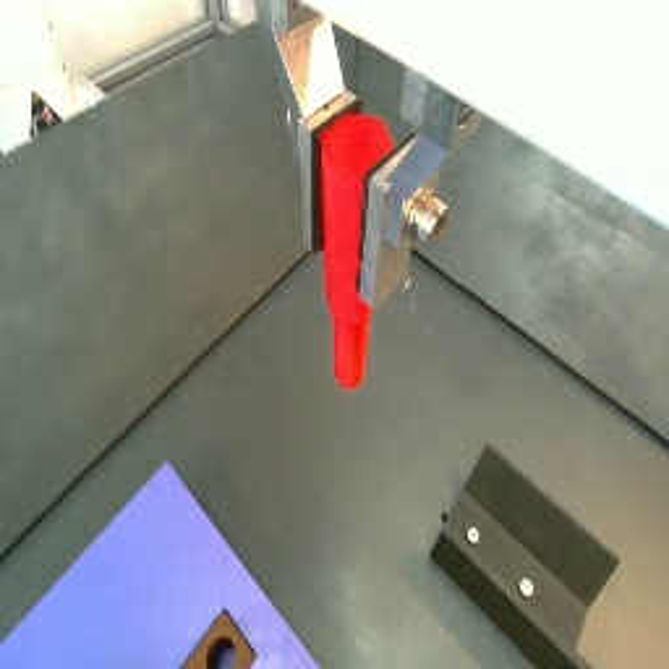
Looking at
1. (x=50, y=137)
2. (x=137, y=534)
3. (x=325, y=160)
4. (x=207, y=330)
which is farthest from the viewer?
(x=207, y=330)

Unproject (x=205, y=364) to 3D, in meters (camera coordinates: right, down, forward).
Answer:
(-0.131, 0.022, 0.441)

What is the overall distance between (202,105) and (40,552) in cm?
35.3

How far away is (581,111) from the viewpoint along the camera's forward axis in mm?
62

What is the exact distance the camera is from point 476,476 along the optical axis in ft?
1.220

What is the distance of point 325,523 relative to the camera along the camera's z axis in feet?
1.200

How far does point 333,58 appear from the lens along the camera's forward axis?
5.30 inches

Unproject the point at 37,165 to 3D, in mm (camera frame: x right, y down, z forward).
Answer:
(-249, -111, 350)

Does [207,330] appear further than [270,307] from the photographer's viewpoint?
No

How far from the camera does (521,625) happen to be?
0.996 feet

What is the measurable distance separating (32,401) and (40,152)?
161 mm

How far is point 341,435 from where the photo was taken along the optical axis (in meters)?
0.408

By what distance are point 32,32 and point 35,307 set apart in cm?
23.5

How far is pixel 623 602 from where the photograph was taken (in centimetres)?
34.3

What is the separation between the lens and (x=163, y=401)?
417mm

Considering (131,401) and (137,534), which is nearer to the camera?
(137,534)

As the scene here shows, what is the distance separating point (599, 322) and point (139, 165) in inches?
18.98

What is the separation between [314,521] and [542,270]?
31.4cm

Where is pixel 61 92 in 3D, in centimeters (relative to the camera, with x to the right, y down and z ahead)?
(-29.9, -20.7, 45.7)

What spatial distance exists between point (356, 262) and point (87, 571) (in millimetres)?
273

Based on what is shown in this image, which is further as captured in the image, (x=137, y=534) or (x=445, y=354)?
(x=445, y=354)

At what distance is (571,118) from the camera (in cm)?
6.3

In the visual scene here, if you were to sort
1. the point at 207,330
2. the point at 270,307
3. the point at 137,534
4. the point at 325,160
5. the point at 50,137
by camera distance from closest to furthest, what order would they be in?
the point at 325,160 → the point at 137,534 → the point at 50,137 → the point at 207,330 → the point at 270,307
